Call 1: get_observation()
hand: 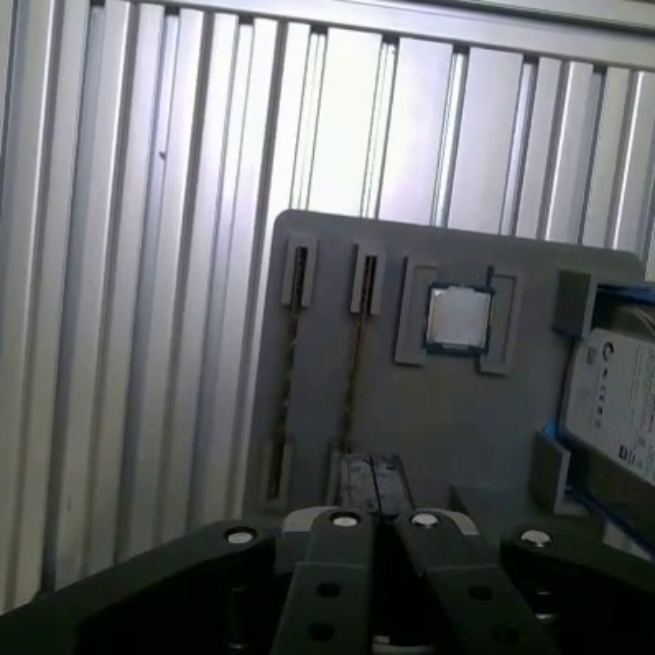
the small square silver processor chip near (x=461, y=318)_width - 3.2 centimeters
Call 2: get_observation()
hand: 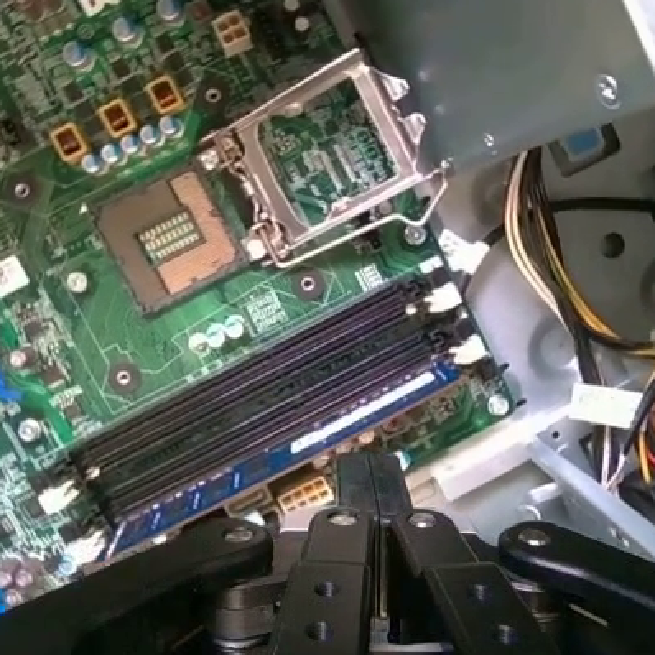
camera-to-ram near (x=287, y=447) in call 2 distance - 22.2 centimeters
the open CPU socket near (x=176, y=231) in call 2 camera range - 23.1 centimeters
